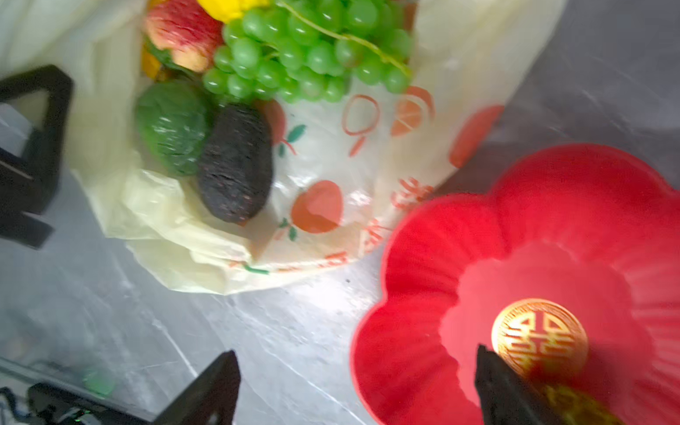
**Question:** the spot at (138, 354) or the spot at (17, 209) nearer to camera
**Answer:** the spot at (17, 209)

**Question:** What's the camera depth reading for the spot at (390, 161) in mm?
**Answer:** about 191 millimeters

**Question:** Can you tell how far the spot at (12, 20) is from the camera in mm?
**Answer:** about 170 millimeters

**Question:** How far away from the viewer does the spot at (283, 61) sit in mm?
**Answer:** about 190 millimeters

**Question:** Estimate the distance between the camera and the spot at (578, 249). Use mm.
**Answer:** about 197 millimeters

